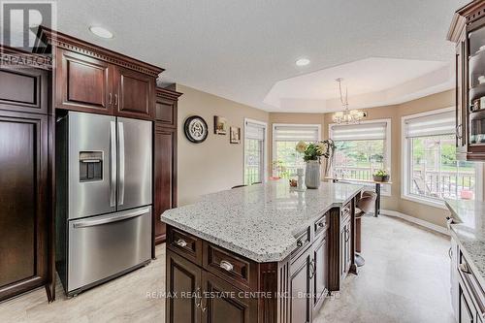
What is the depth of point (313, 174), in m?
2.713
